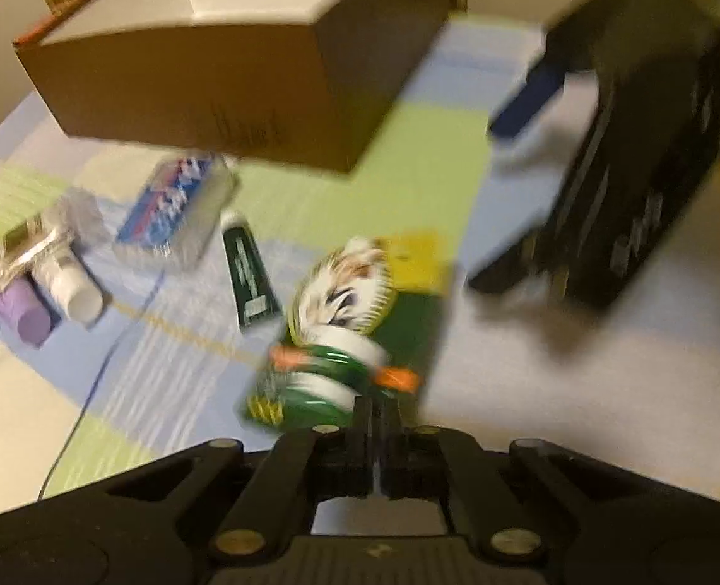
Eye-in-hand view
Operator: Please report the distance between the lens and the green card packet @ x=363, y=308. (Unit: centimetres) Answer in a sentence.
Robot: I'd estimate 19.4 centimetres.
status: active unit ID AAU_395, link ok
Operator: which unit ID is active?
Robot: AAU_395
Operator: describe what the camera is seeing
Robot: A blurry wrist view of a patterned cloth holding a cardboard box, a clear container with a blue label, a dark green tube, a green card pack with an animal picture and some small purple and white items, with black gripper parts in frame.
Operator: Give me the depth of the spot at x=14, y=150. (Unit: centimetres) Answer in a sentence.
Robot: The spot at x=14, y=150 sits about 42.9 centimetres away.
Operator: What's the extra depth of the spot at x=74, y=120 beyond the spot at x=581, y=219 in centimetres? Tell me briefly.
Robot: Around 24.3 centimetres, I think.
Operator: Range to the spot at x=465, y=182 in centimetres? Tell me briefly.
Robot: Roughly 28.7 centimetres from the viewpoint.
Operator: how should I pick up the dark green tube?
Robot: Grip it lightly across the middle of its body so you don't squeeze out whatever may be inside.
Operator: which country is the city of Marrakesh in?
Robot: Morocco
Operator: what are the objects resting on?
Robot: They're on a patterned cloth with blue, green and pale patches.
